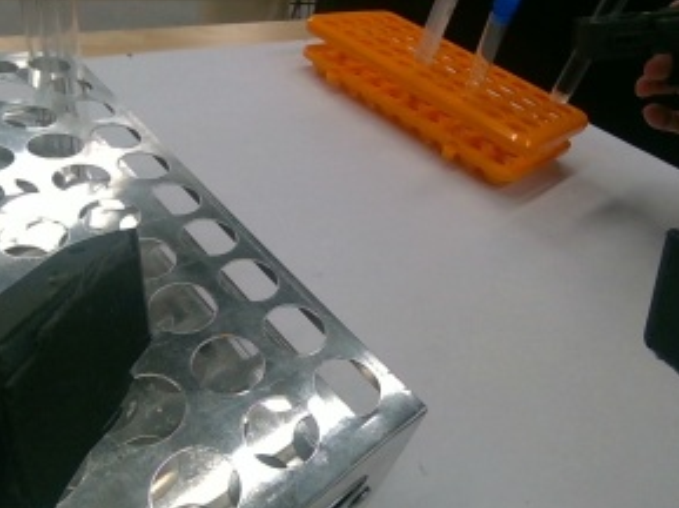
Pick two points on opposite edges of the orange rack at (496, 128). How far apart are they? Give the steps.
Physical span ~ 24.2 cm
Edges: (309, 26), (554, 156)
Apparent span = sqrt((554 - 309)**2 + (156 - 26)**2) = 277 px
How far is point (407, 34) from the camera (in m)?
0.50
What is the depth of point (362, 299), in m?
0.27
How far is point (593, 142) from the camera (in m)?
0.52
